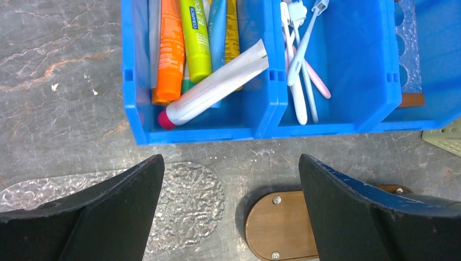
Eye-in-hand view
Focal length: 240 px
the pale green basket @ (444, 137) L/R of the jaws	right
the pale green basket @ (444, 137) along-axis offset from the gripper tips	6.2 in
